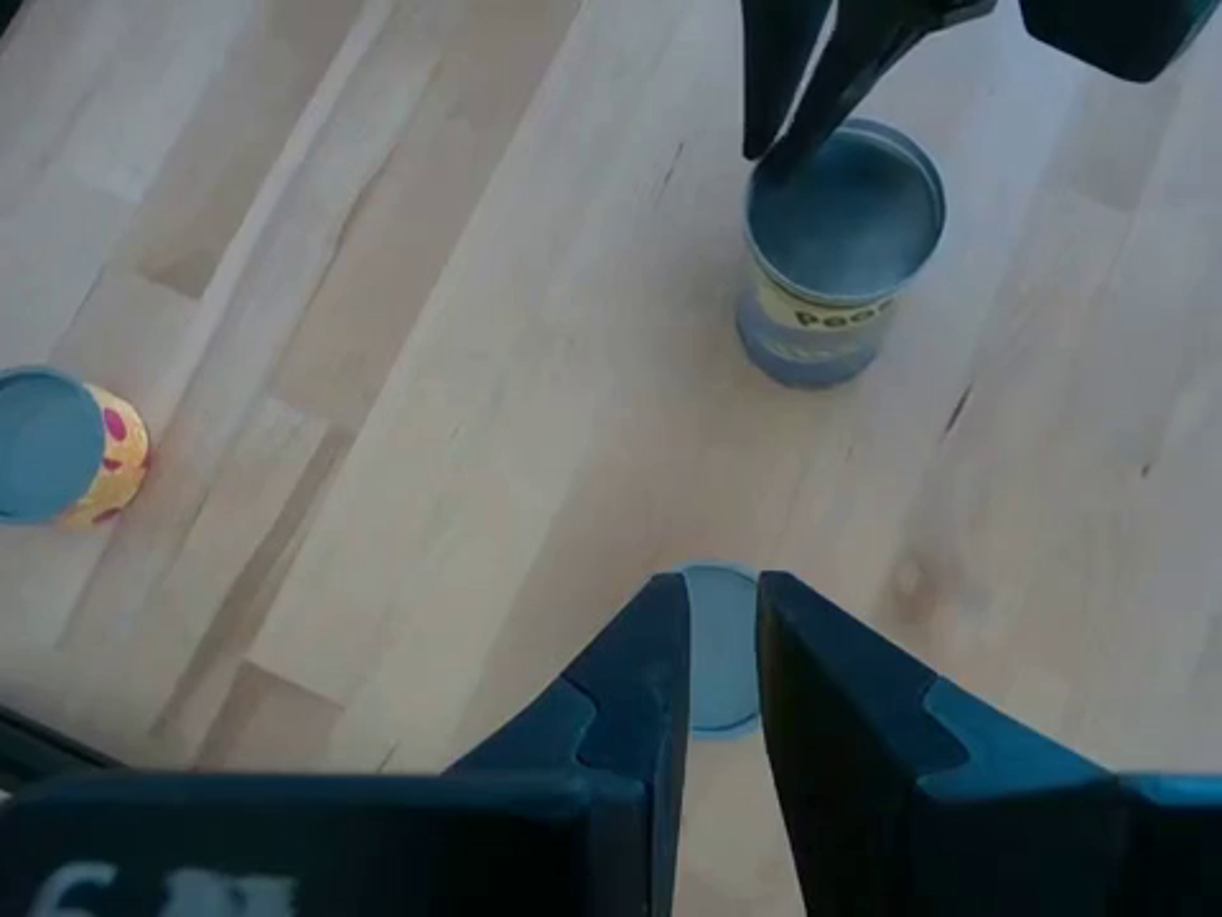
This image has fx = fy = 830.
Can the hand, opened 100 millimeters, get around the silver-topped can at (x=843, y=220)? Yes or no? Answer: yes
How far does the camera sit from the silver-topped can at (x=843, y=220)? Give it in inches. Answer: roughly 11.0 inches
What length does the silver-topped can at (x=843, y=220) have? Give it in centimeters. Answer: roughly 10.9 centimeters
